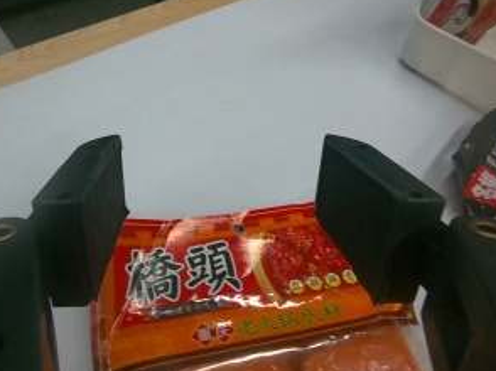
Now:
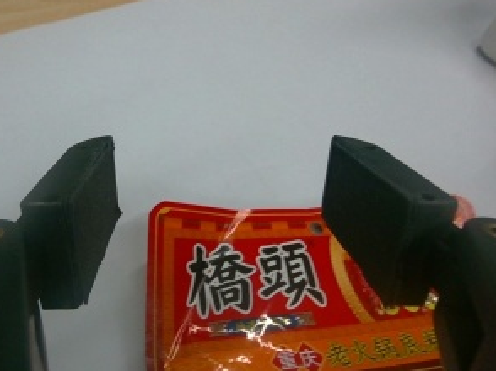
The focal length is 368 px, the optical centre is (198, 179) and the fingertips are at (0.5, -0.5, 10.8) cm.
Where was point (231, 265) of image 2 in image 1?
[163, 264]
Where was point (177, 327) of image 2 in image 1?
[117, 316]
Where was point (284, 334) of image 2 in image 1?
[204, 315]
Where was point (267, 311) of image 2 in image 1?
[192, 298]
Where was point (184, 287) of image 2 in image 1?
[123, 284]
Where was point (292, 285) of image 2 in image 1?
[214, 276]
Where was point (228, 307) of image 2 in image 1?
[160, 297]
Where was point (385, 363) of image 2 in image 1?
[284, 330]
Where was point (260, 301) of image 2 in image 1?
[187, 290]
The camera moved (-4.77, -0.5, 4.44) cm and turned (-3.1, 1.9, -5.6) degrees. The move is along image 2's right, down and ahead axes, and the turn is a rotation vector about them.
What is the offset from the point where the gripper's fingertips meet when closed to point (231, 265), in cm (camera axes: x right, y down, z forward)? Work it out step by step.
Same point in image 1: (163, 264)
Lens distortion: small
Without the rotation = (163, 264) rotated by (3.1, -1.9, 5.6) degrees = (144, 239)
Shift in x = 144 − 231 = -87 px
Pixels from centre = 144 − 198 = -54 px
Depth = (focal length × move right − pixels from centre × move ahead) ÷ shift = (368 × (-4.77) − (-54) × 4.44) ÷ (-87) = (-1755.36 − (-239.76)) ÷ (-87) = -1515.6 ÷ (-87) = 17.4 cm
Right of the camera = (x − centre x) × depth ÷ focal length = (231 − 198) × 17.4 ÷ 368 = 1.6 cm
Down from the camera = (y − centre y) × depth ÷ focal length = (265 − 179) × 17.4 ÷ 368 = 4.1 cm
From the fingertips = (right, down, depth) − fingertips = (1.6, 4.1, 17.4) − (0.5, -0.5, 10.8) = (1.1, 4.6, 6.6) cm
Between the fingers? no
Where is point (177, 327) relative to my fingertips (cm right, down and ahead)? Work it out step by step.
Same point in image 1: (117, 316)
Lens distortion: small
Without the rotation = (117, 316) rotated by (3.1, -1.9, 5.6) degrees = (94, 286)
Shift in x = 94 − 177 = -83 px
Pixels from centre = 94 − 198 = -104 px
Depth = (focal length × move right − pixels from centre × move ahead) ÷ shift = (368 × (-4.77) − (-104) × 4.44) ÷ (-83) = (-1755.36 − (-461.76)) ÷ (-83) = -1293.6 ÷ (-83) = 15.6 cm
Right of the camera = (x − centre x) × depth ÷ focal length = (177 − 198) × 15.6 ÷ 368 = -0.9 cm
Down from the camera = (y − centre y) × depth ÷ focal length = (327 − 179) × 15.6 ÷ 368 = 6.3 cm
From the fingertips = (right, down, depth) − fingertips = (-0.9, 6.3, 15.6) − (0.5, -0.5, 10.8) = (-1.4, 6.8, 4.8) cm
Between the fingers? no
